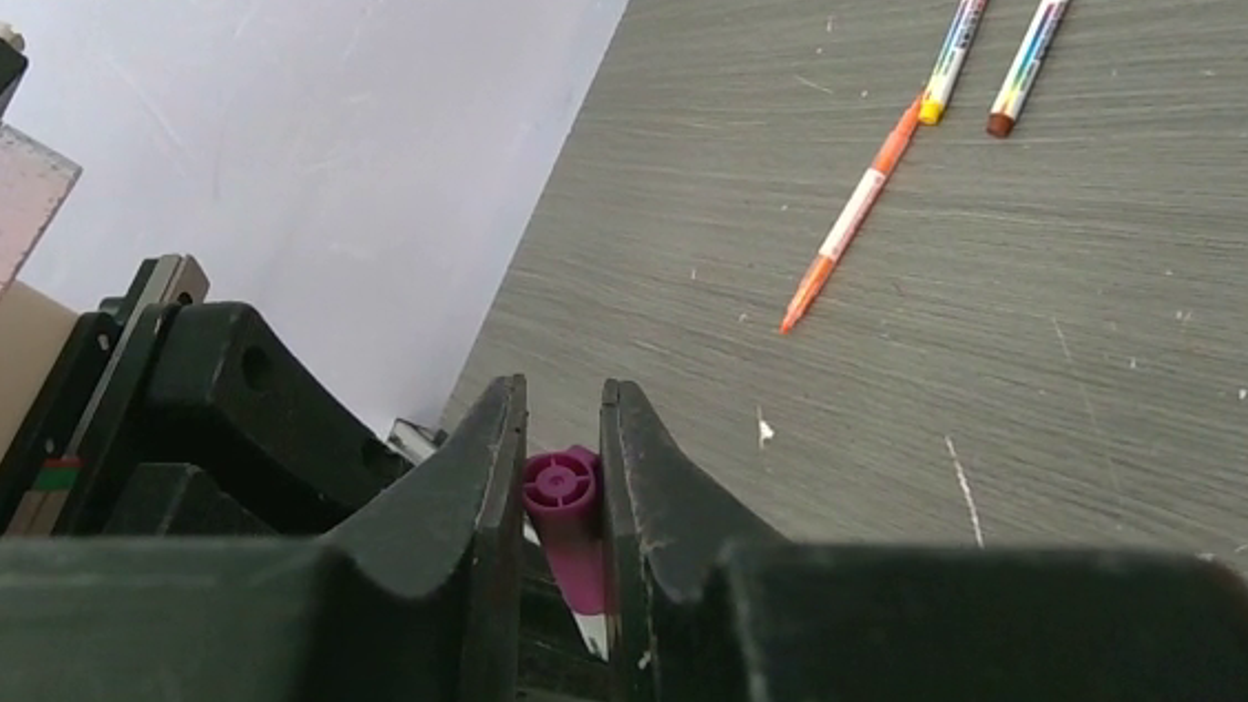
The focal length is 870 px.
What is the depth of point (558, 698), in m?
0.169
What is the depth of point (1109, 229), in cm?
32.1
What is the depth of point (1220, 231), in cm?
29.2
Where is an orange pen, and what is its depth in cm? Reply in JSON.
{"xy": [901, 136], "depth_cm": 41.0}
